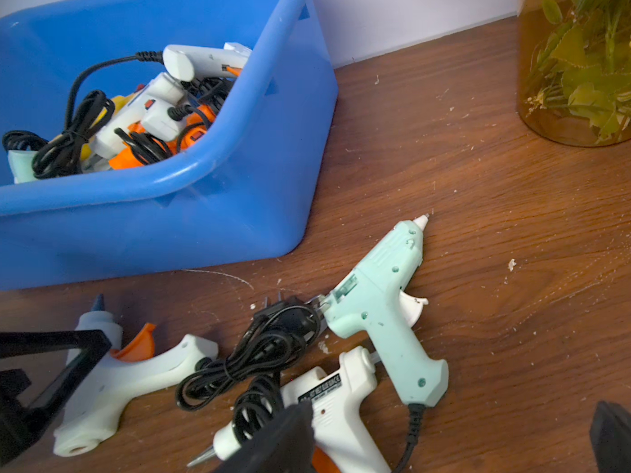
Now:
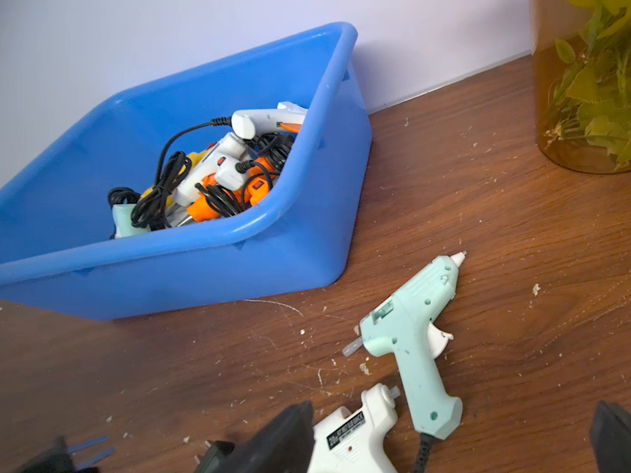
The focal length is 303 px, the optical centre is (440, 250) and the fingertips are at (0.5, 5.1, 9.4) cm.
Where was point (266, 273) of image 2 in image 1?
[206, 238]
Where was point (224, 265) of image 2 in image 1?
[150, 224]
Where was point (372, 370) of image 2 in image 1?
[332, 349]
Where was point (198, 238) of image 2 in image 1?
[109, 189]
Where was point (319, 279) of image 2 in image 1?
[272, 248]
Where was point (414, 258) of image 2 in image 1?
[382, 229]
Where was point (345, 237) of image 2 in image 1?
[304, 202]
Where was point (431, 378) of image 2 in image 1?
[411, 346]
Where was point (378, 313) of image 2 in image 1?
[340, 291]
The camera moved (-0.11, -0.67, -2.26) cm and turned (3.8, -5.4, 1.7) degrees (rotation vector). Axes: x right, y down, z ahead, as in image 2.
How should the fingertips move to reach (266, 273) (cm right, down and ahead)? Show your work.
Match in image 1: (206, 238)
Lens distortion: small
Corrected for the turn = (206, 238) rotated by (-3.8, 5.4, -1.7) degrees = (249, 264)
Disparity in x = 249 - 266 = -17 px
Pixels from centre = 249 - 440 = -191 px
Depth = (focal length · move right - pixels from centre · move ahead) / disparity = (303 · (-0.11) - (-191) · (-2.26)) / (-17) = (-33.33 - 431.66) / (-17) = -464.99 / (-17) = 27.4 cm
Right of the camera ≈ -15.8 cm
Down from the camera ≈ 1.9 cm
From the fingertips = (right, down, depth) - fingertips = (-15.8, 1.9, 27.4) - (0.5, 5.1, 9.4) = (-16.3, -3.2, 18.0) cm
Is that point where the fingertips would close? no
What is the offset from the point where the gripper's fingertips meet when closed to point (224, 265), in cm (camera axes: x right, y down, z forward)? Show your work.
Match in image 1: (150, 224)
Lens distortion: small
Corrected for the turn = (150, 224) rotated by (-3.8, 5.4, -1.7) degrees = (201, 253)
Disparity in x = 201 - 224 = -23 px
Pixels from centre = 201 - 440 = -239 px
Depth = (focal length · move right - pixels from centre · move ahead) / disparity = (303 · (-0.11) - (-239) · (-2.26)) / (-23) = (-33.33 - 540.14) / (-23) = -573.47 / (-23) = 24.9 cm
Right of the camera = (x - centre x) · depth / focal length = (224 - 440) · 24.9 / 303 = -17.8 cm
Down from the camera = (y - centre y) · depth / focal length = (265 - 250) · 24.9 / 303 = 1.2 cm
From the fingertips = (right, down, depth) - fingertips = (-17.8, 1.2, 24.9) - (0.5, 5.1, 9.4) = (-18.3, -3.9, 15.5) cm
Is that point where the fingertips would close? no
